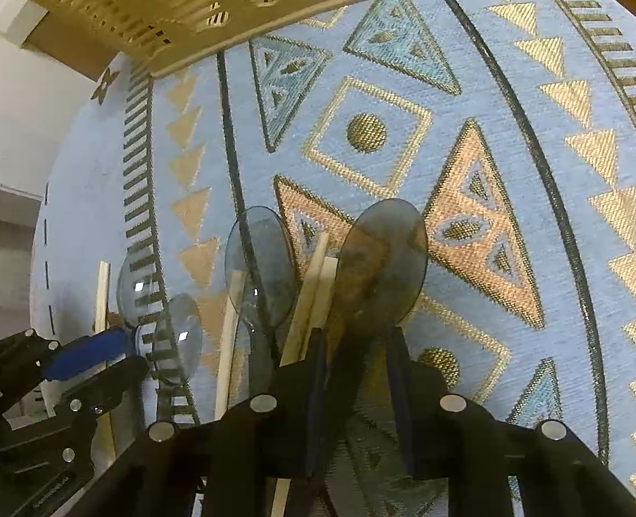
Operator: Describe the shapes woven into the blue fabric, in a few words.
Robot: triangles, diamonds and dots
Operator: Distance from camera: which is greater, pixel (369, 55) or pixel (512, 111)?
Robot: pixel (369, 55)
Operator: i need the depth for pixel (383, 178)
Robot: approximately 0.133m
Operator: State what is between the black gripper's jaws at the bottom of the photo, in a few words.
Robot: a dark translucent spoon
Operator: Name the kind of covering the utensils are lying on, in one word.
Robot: Tablecloth
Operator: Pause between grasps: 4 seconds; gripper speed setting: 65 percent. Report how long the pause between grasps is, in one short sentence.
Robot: The pause between grasps is 4 seconds.
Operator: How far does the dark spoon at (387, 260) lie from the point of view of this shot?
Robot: approximately 0.130m
